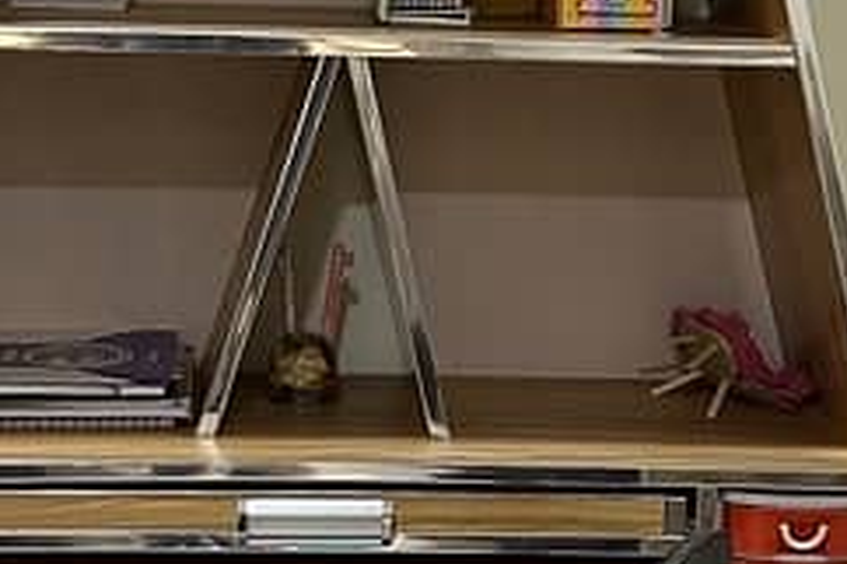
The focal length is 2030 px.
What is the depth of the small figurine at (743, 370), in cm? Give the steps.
Edge pixels: (651, 389), (816, 389)
True span: about 17.5 cm
Span in pixels = 816 - 651 = 165 px
Distance = focal length * true span / span in pixels = 2030 * 17.5 / 165 = 215.3 cm
